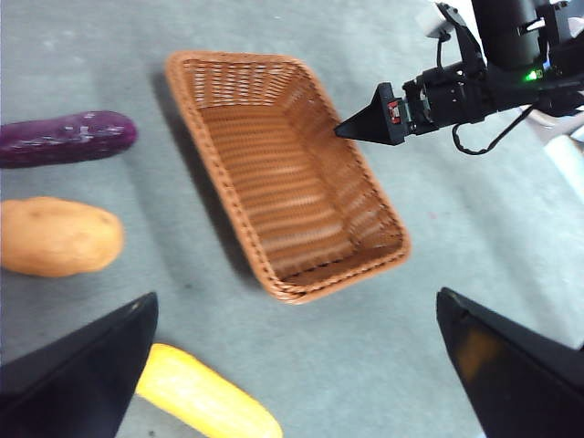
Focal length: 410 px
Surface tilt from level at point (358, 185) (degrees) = 68°
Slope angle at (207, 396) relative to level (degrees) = 7°
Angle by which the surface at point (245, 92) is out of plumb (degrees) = 17°
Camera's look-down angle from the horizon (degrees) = 49°
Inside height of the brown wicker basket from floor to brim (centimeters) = 6 centimetres
